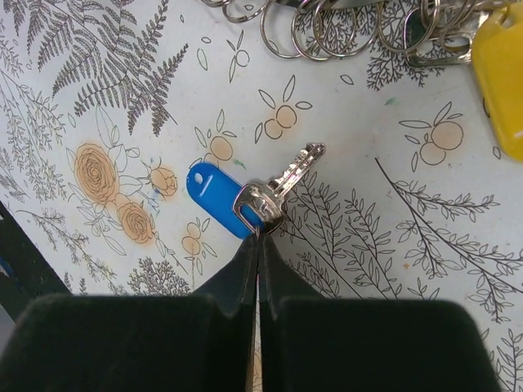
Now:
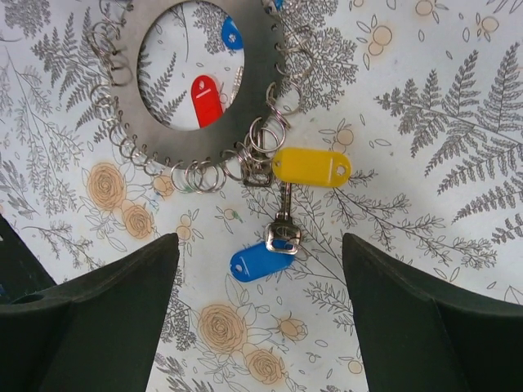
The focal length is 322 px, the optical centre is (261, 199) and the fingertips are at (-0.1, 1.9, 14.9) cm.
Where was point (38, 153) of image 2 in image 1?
[17, 124]
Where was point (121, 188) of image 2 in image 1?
[113, 178]
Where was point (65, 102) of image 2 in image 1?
[36, 57]
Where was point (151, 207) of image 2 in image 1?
[150, 208]
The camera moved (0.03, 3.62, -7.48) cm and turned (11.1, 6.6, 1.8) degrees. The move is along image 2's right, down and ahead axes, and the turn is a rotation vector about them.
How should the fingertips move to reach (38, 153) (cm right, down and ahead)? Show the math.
Match in image 1: (17, 124)
Lens distortion: small
Corrected for the turn = (17, 124) rotated by (-11.1, -6.6, -1.8) degrees = (-41, 192)
Shift in x = -41 − 38 = -79 px
Pixels from centre = -41 − 261 = -302 px
Depth = (focal length × move right − pixels from centre × move ahead) ÷ shift = (322 × 0.03 − (-302) × (-7.48)) ÷ (-79) = (9.66 − 2258.96) ÷ (-79) = -2249.3 ÷ (-79) = 28.5 cm
Right of the camera ≈ -20.0 cm
Down from the camera ≈ -4.2 cm
Offset = (right, down, depth) − fingertips = (-20.0, -4.2, 28.5) − (-0.1, 1.9, 14.9) = (-19.9, -6.1, 13.6) cm
Between the fingers? no
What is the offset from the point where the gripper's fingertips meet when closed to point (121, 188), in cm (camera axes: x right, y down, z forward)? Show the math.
Match in image 1: (113, 178)
Lens distortion: small
Corrected for the turn = (113, 178) rotated by (-11.1, -6.6, -1.8) degrees = (64, 247)
Shift in y = 247 − 188 = 59 px
Pixels from centre = 247 − 199 = 48 px
Depth = (focal length × move down − pixels from centre × move ahead) ÷ shift = (322 × 3.62 − 48 × (-7.48)) ÷ 59 = (1165.64 − (-359.04)) ÷ 59 = 1524.68 ÷ 59 = 25.8 cm
Right of the camera = (x − centre x) × depth ÷ focal length = (121 − 261) × 25.8 ÷ 322 = -11.2 cm
Down from the camera = (y − centre y) × depth ÷ focal length = (188 − 199) × 25.8 ÷ 322 = -0.9 cm
Offset = (right, down, depth) − fingertips = (-11.2, -0.9, 25.8) − (-0.1, 1.9, 14.9) = (-11.1, -2.8, 10.9) cm
Between the fingers? no
